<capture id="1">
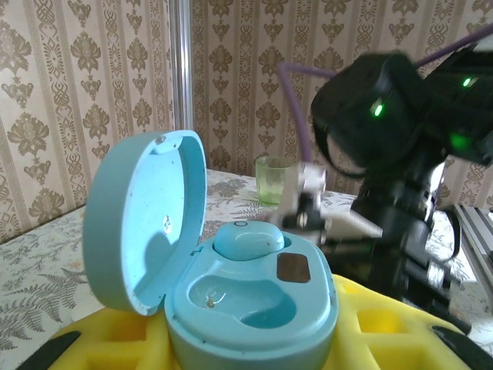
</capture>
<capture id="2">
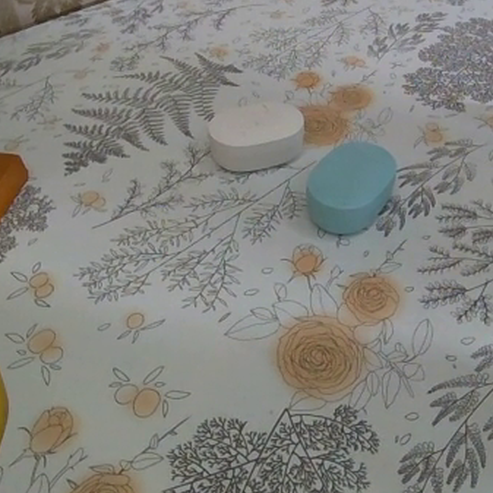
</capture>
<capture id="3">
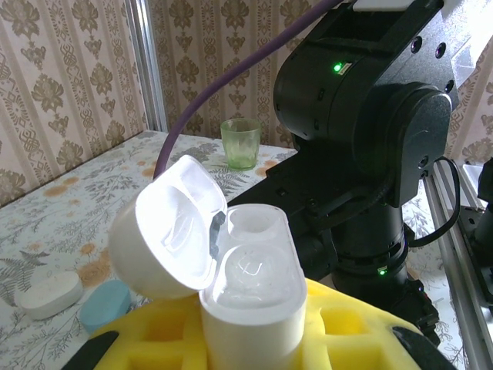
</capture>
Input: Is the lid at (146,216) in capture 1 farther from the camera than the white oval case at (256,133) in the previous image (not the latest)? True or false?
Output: false
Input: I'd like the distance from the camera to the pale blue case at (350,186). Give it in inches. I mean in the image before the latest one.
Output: 12.1 inches
